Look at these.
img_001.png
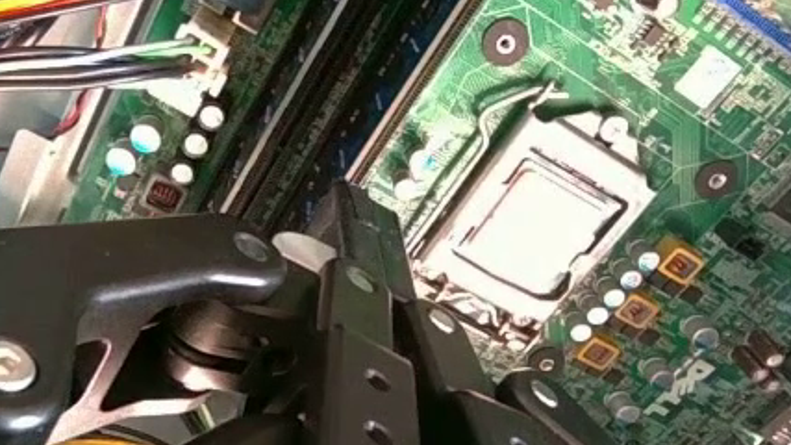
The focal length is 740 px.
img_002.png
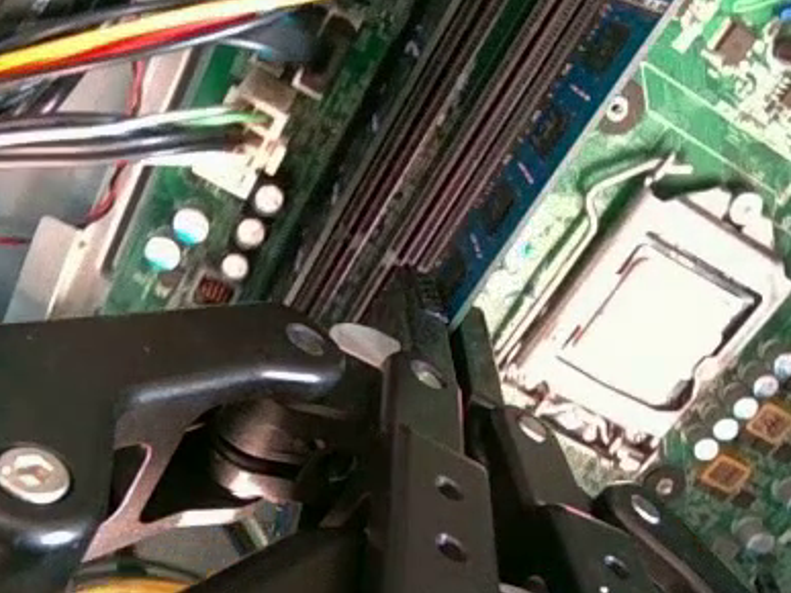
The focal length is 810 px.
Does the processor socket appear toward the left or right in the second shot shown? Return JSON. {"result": "right"}
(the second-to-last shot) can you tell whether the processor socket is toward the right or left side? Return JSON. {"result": "right"}
